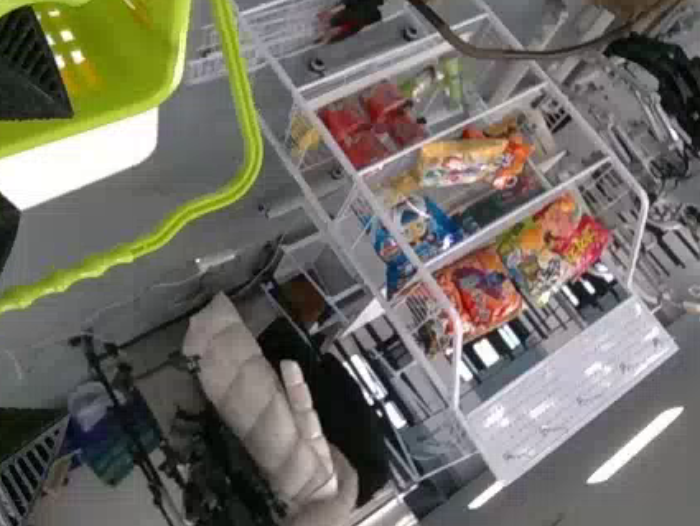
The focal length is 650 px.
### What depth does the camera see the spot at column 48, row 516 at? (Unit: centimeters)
417.7 centimeters.

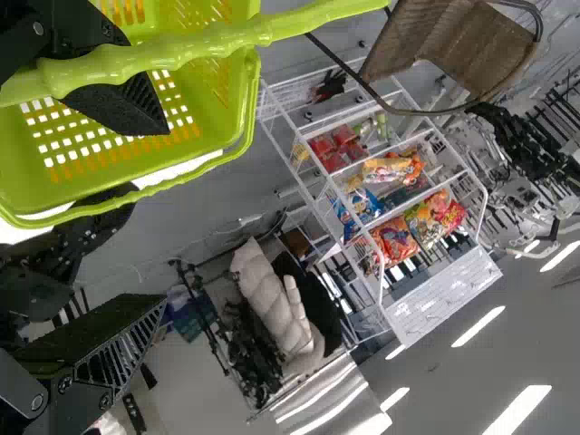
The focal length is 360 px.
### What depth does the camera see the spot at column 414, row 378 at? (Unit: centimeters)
566.7 centimeters.

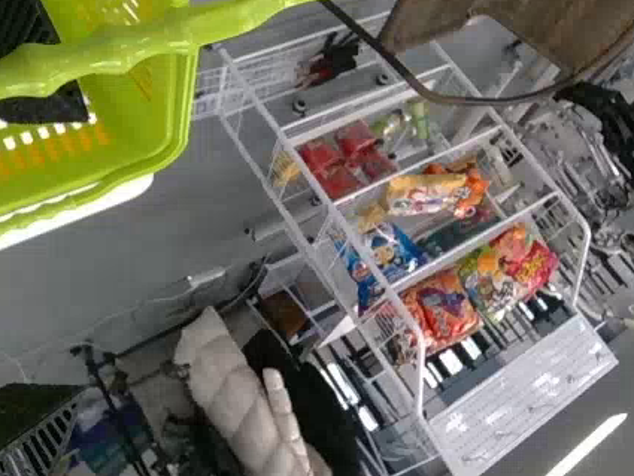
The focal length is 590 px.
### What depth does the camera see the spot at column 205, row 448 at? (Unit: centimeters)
313.1 centimeters.

